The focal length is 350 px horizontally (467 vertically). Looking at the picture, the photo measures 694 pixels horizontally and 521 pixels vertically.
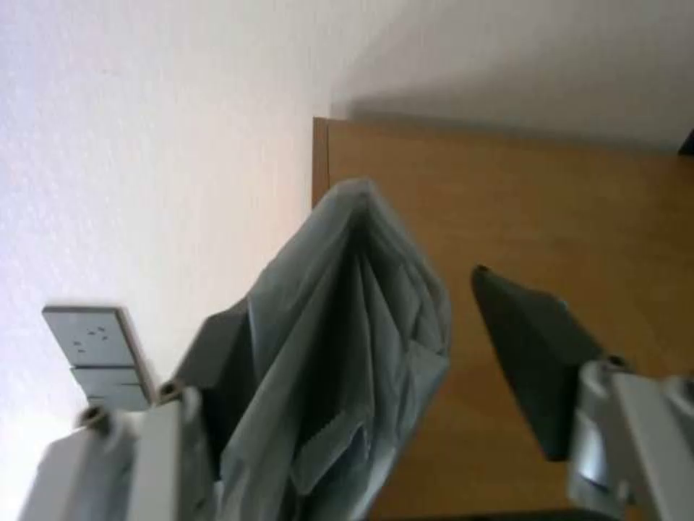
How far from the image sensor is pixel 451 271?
0.230 meters

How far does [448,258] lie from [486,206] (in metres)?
0.065

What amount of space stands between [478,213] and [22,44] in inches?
14.64

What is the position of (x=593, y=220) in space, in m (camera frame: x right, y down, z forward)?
(0.201, -0.026, 0.285)

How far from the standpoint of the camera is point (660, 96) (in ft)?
1.111

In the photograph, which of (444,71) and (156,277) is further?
(156,277)

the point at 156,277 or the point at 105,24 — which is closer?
the point at 105,24

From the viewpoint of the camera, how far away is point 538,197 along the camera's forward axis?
0.292 m

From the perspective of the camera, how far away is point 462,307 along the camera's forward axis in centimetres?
21.4

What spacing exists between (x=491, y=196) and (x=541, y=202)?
4.5 centimetres

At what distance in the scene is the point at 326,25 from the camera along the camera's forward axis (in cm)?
28.2

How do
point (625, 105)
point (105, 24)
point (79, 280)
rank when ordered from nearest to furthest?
point (105, 24), point (625, 105), point (79, 280)

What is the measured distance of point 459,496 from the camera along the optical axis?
0.503 feet

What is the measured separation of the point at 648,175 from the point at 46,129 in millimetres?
566

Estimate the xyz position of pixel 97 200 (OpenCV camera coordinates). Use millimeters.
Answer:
(-254, -47, 352)

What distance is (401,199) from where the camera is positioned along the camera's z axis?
0.268 m

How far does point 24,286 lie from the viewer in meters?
0.405

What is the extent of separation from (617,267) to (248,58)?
31.1 centimetres

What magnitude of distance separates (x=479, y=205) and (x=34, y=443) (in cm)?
74.1

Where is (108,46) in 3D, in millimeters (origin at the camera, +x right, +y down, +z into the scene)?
(-193, -130, 280)

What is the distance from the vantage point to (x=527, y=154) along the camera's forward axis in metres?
0.331

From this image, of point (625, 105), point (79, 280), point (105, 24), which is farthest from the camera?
point (79, 280)

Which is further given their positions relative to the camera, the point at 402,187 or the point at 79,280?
the point at 79,280
